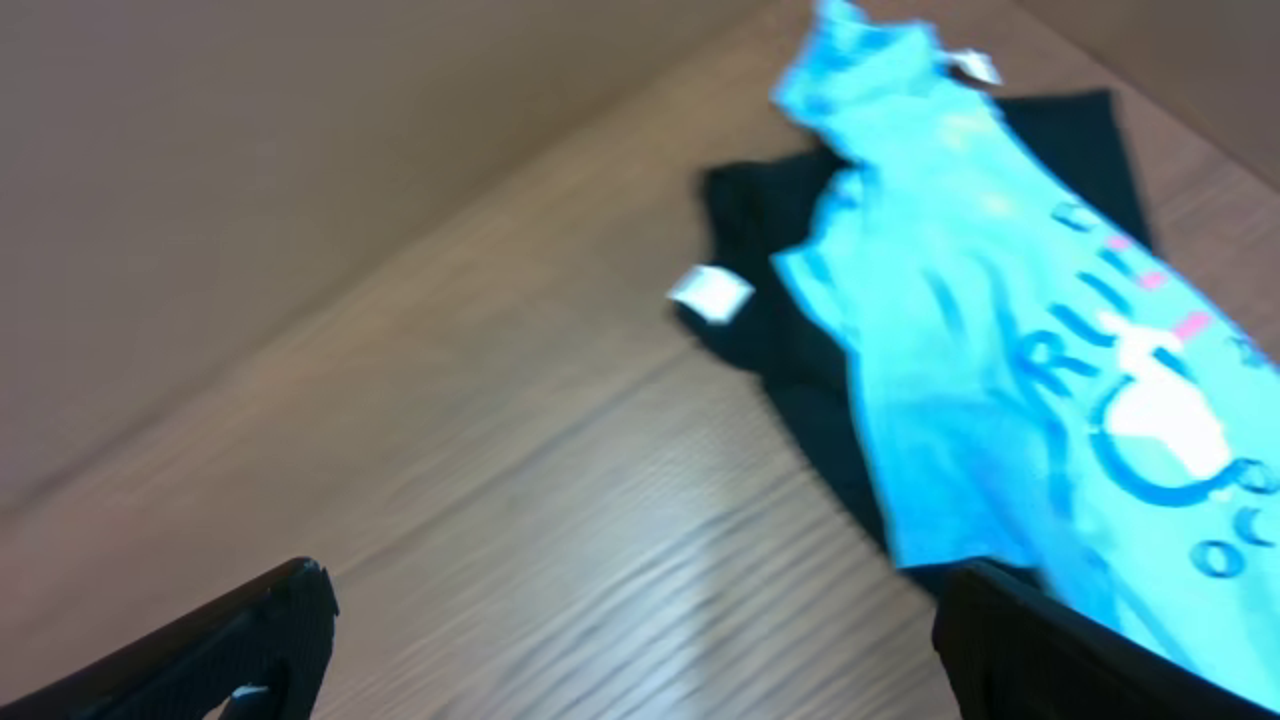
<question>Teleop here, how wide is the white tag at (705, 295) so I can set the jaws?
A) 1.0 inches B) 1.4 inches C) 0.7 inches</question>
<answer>B</answer>
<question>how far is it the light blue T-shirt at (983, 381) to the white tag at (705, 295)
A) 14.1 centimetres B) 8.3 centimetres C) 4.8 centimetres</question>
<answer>A</answer>
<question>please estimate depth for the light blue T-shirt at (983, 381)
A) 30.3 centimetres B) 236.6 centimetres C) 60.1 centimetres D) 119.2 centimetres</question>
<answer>A</answer>
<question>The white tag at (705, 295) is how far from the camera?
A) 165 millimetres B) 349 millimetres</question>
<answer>B</answer>
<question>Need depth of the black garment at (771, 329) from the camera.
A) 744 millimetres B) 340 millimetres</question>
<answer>B</answer>
